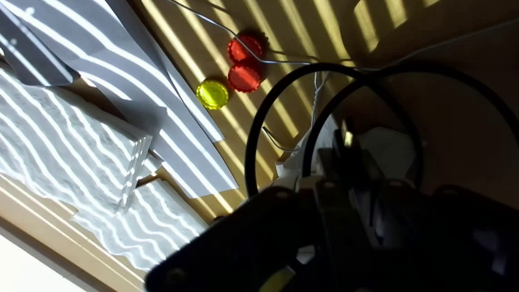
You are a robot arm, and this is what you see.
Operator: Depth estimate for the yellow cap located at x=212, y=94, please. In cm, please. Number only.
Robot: 33.0
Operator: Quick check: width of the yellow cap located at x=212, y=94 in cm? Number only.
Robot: 3.1
